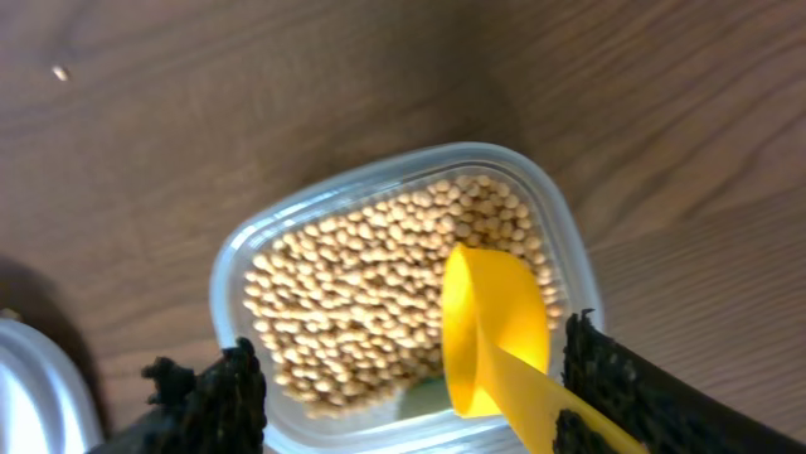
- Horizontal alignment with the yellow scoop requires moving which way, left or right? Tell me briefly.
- Should be right.
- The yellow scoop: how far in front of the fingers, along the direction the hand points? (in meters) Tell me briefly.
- 0.050 m in the pointing direction.
